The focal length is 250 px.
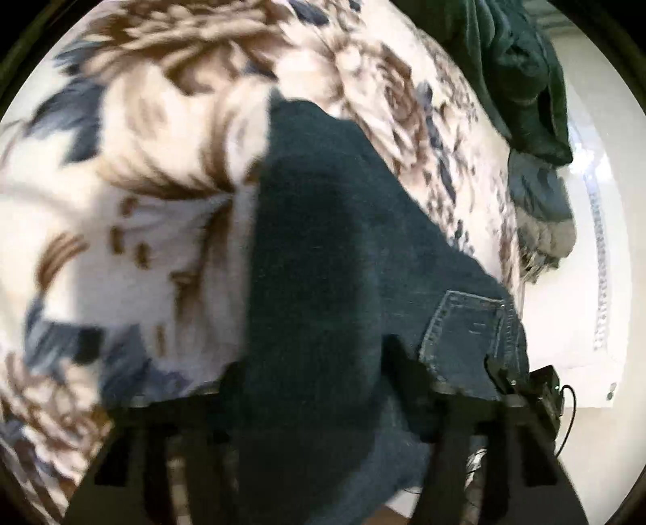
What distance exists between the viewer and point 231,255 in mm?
101

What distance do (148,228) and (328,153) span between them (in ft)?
0.32

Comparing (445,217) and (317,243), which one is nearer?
(317,243)

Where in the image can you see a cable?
[574,412]

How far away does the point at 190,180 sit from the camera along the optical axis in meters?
0.09

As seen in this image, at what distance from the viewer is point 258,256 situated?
106 millimetres

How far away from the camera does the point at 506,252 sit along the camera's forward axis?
39.8 cm

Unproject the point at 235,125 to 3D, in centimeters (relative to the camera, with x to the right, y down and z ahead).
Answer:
(-4.4, -7.1, 9.9)

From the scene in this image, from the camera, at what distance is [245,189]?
10.5 centimetres

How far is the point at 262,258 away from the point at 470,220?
268mm

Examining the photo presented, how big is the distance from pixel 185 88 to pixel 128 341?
0.388 ft

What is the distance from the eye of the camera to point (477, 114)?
1.148 ft

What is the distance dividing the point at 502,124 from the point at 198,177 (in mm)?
726

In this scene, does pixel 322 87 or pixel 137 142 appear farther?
pixel 322 87

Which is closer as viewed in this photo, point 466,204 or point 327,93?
point 327,93

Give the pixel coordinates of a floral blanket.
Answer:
[133,210]

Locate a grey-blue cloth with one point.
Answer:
(541,210)

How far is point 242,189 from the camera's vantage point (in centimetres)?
10.4

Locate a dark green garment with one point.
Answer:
(521,73)

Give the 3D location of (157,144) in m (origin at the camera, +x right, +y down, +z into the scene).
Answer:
(-0.072, -0.054, 0.077)

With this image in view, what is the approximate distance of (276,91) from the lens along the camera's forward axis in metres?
0.11

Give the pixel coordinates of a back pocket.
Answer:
(468, 327)
